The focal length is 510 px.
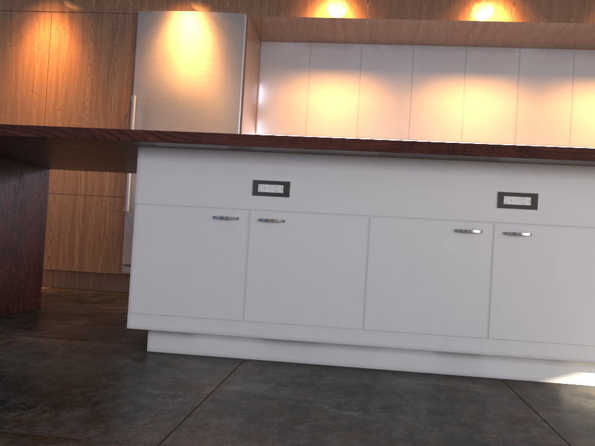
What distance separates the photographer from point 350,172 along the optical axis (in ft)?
7.20

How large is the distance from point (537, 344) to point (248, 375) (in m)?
1.18

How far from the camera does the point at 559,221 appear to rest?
6.96ft

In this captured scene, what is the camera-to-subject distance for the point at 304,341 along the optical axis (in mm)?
2198

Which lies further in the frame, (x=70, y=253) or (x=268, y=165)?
(x=70, y=253)

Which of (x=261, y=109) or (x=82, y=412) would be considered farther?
(x=261, y=109)

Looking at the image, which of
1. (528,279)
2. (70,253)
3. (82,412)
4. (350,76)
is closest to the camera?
(82,412)

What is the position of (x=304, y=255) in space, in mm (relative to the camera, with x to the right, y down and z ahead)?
(-65, 90, 2204)

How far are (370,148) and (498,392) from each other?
3.51ft

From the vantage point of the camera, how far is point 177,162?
226cm

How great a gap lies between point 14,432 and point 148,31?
390cm

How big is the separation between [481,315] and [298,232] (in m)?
0.84

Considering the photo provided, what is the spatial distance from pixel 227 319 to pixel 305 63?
11.0 feet

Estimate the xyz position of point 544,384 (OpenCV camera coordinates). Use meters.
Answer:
(0.94, 0.62, 2.13)

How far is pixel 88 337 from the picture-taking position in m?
2.54

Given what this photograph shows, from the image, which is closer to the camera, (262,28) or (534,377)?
(534,377)

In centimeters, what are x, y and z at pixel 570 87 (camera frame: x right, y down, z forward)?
(229, -134, 471)

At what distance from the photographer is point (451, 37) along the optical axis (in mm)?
4609

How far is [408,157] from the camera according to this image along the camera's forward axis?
2147 mm

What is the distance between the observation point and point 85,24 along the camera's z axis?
453 centimetres

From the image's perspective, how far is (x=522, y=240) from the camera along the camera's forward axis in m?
2.13

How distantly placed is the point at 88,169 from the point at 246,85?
1.69 meters

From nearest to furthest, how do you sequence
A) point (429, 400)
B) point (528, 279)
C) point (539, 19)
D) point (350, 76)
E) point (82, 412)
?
point (82, 412) → point (429, 400) → point (528, 279) → point (539, 19) → point (350, 76)
